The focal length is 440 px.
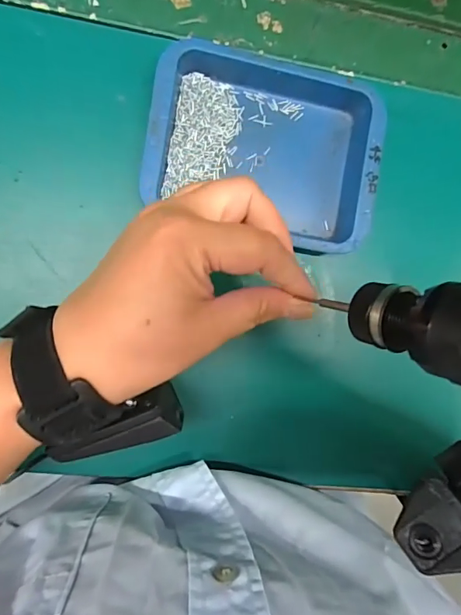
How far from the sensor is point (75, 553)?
20.6 centimetres

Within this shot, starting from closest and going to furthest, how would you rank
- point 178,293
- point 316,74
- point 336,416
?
1. point 178,293
2. point 316,74
3. point 336,416

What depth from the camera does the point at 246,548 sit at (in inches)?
8.62

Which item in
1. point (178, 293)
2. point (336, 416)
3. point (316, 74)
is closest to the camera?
point (178, 293)

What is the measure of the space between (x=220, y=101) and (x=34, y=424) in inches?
9.36

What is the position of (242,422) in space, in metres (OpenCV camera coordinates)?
(0.009, 0.087, 0.331)

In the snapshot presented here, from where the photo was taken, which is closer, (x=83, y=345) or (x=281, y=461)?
(x=83, y=345)

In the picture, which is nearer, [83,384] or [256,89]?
[83,384]

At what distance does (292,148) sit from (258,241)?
157 millimetres

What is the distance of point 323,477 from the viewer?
12.44 inches

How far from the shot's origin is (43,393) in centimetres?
18.4

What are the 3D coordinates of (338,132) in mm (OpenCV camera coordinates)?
(79, -128, 321)

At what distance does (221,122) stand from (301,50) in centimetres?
8.4

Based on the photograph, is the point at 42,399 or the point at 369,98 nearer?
the point at 42,399

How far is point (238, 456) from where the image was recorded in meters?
0.32

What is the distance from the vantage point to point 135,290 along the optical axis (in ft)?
0.59

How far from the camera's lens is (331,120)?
12.59 inches

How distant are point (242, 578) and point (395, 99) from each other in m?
0.33

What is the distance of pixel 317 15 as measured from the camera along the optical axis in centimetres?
32.1

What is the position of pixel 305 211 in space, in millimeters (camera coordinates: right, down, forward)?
(55, -70, 322)

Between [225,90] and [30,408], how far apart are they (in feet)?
0.80

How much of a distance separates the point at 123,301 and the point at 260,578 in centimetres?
13.8

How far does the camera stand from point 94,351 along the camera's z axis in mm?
184
